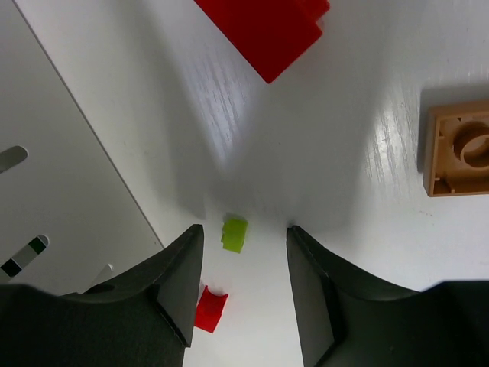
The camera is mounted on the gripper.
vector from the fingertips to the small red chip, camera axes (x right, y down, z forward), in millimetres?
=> (-22, 54, 38)
